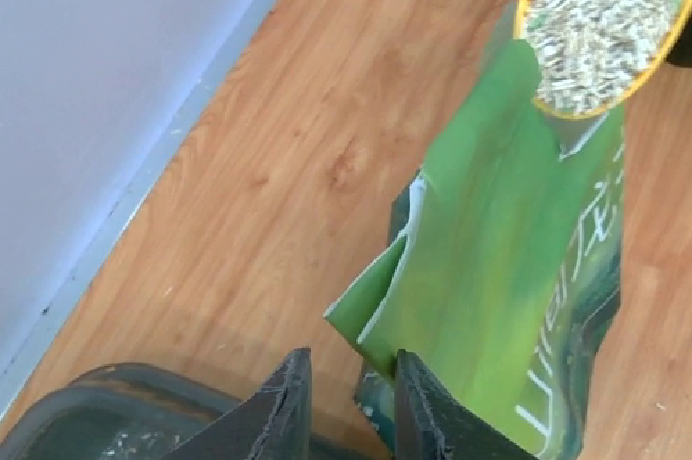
Suppose a fan blew on the green bag near (x=487, y=293) from the side that faces away from the centre of the picture. Which way would it get pushed, left or right?
Left.
Would the NumPy slice img[:, img.shape[1] // 2:] include the part of the green bag near (x=487, y=293)?
Yes.
